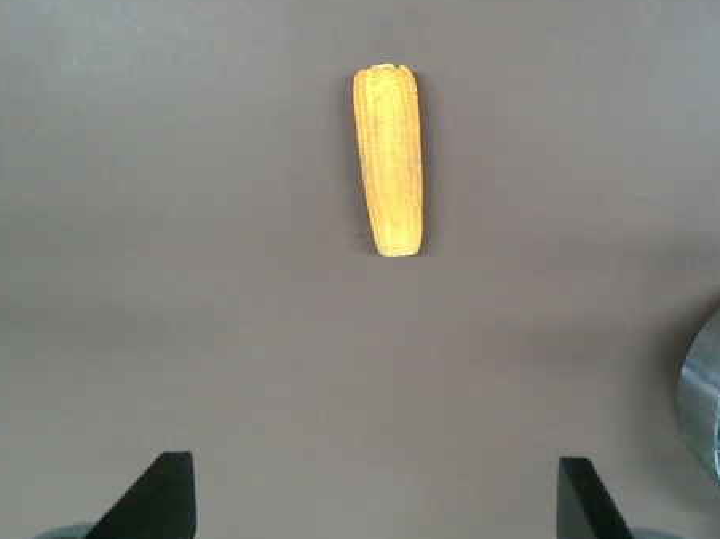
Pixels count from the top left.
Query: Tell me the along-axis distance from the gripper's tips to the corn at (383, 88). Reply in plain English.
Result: About 0.328 m, forward only.
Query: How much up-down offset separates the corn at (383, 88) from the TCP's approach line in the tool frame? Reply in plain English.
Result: Just 0.144 m up.
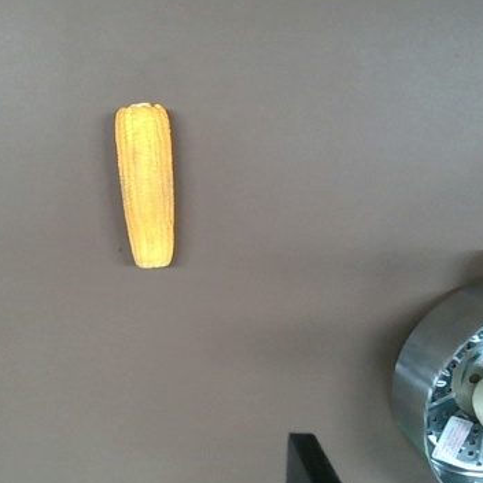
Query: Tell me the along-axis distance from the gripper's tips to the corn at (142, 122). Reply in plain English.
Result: About 0.329 m, forward only.
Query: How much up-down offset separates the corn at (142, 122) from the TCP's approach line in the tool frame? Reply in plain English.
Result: Just 0.138 m up.
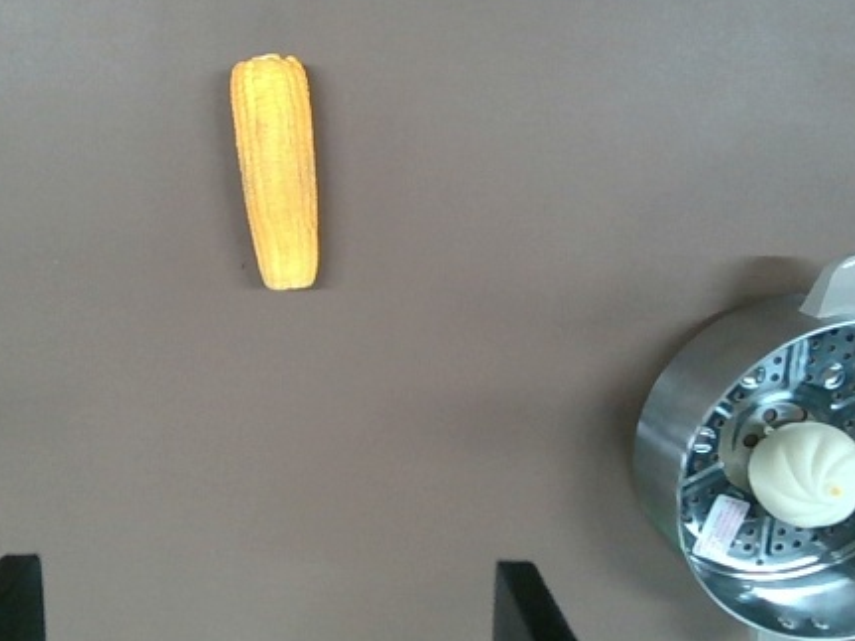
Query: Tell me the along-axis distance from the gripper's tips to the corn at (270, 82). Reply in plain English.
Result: About 0.341 m, forward only.
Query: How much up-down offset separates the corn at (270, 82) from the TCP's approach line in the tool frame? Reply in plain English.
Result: Just 0.158 m up.
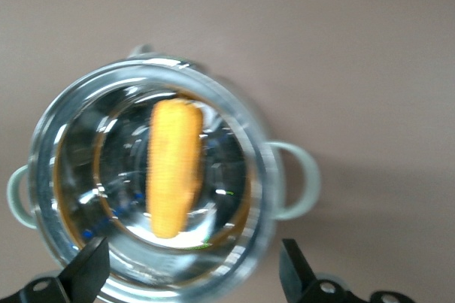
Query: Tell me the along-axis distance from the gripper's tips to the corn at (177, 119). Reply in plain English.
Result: About 0.135 m, forward only.
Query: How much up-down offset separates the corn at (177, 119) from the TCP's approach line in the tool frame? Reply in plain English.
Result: Just 0.064 m up.
